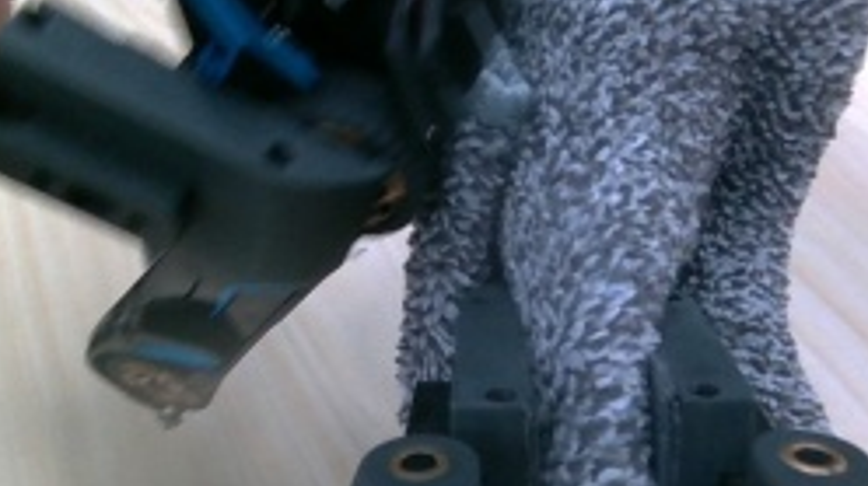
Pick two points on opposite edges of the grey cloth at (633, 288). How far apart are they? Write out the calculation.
Physical span ≈ 5.6 cm
Edge pixels: (411, 259), (786, 308)
Span in pixels = √((786 − 411)² + (308 − 259)²) = 378 px
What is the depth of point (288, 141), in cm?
8.2
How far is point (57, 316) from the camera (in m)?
0.288
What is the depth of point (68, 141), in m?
0.080
